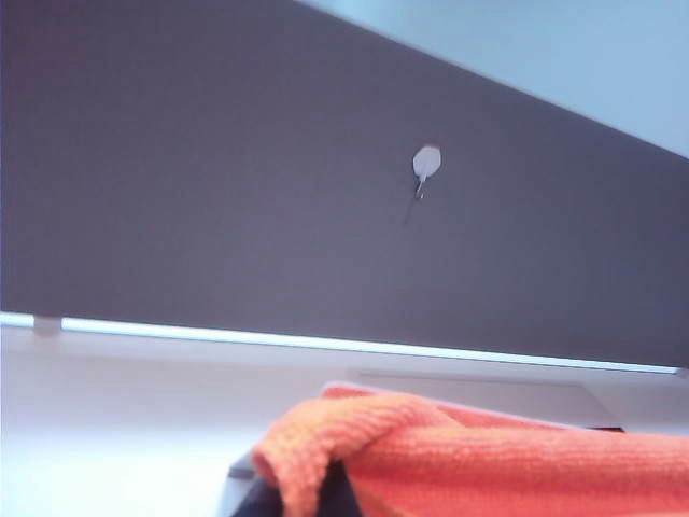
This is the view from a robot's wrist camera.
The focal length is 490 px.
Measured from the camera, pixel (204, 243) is 460 millimeters away.
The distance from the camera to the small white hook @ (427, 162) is 491 millimeters.
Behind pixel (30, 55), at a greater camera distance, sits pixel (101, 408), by 64 millimeters.
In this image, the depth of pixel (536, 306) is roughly 657 millimeters.
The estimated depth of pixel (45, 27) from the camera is 338 millimeters.
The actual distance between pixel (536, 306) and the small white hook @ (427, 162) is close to 288 millimeters.
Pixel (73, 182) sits 396 millimeters from the camera.
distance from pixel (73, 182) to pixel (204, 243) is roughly 116 millimeters
